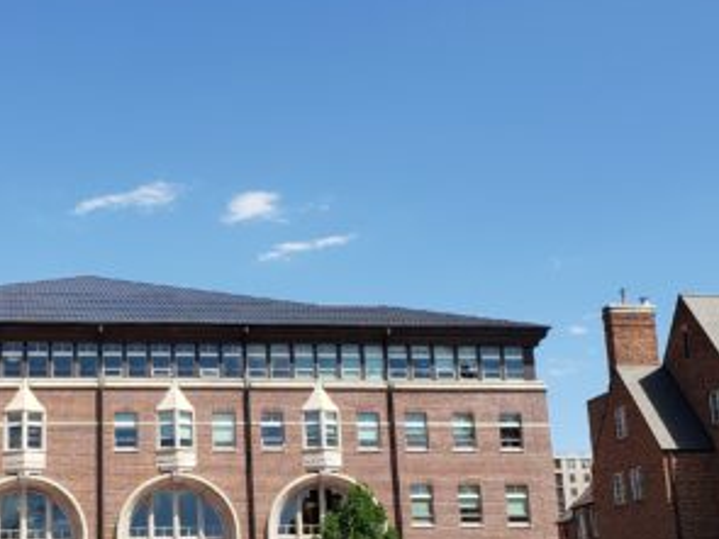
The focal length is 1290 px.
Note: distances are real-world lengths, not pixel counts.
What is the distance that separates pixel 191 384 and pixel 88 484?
6199mm

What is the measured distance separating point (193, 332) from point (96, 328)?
170 inches

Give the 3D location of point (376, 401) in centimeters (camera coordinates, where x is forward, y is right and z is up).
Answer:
(5760, 72, -584)

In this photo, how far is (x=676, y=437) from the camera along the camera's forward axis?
47154 mm

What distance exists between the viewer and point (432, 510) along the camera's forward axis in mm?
56772

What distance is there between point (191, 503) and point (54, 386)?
775 cm

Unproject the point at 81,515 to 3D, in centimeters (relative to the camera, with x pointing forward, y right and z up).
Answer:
(5243, -1150, -1025)

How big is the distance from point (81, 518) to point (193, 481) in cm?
501

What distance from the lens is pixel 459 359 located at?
194 ft

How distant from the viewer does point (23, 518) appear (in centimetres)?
5233

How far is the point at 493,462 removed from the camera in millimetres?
58176

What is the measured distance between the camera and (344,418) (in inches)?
2241

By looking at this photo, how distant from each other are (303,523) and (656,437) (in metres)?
16.2

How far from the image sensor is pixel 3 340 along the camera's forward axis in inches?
2121

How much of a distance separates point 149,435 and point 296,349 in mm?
7707

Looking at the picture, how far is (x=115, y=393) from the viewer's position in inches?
2142

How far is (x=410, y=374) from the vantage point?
58534 mm

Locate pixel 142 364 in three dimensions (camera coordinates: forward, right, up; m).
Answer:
(55.40, -9.41, -4.14)
